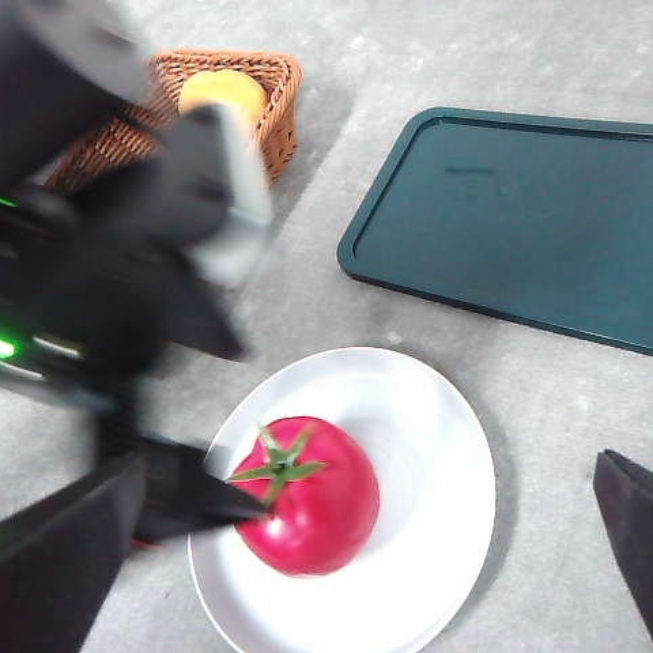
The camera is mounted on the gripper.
To line up with the tomato at (308, 470), the gripper should sidestep left.
The tomato at (308, 470) is the target; the vertical direction the white plate at (389, 601) needs to travel in the image is up.
Looking at the gripper, you'd find the white plate at (389, 601) off to the right in this shot.
